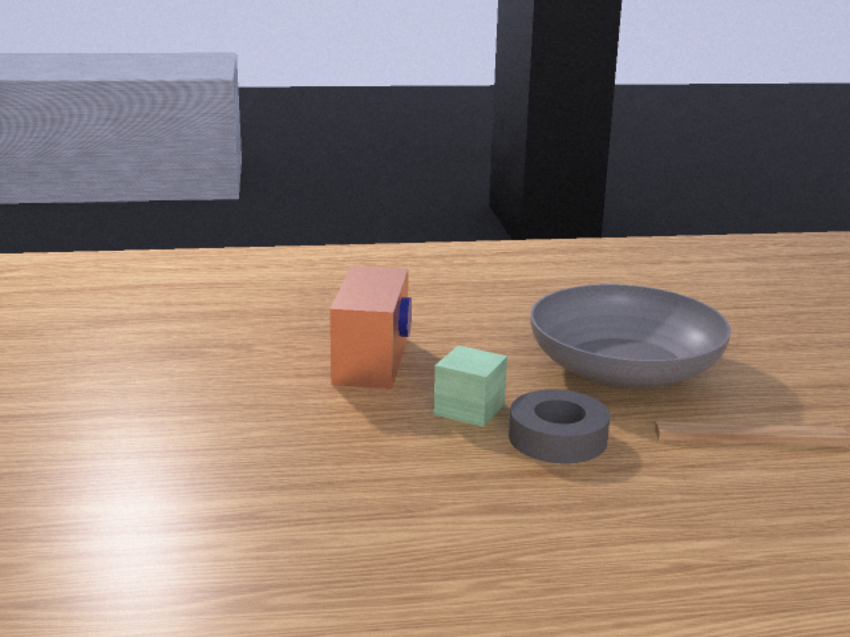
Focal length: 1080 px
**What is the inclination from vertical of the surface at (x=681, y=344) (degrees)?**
58

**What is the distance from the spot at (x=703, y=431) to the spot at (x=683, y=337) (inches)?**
5

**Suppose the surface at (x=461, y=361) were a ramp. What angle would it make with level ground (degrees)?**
0

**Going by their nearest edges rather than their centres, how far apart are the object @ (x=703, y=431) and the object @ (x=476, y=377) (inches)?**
4

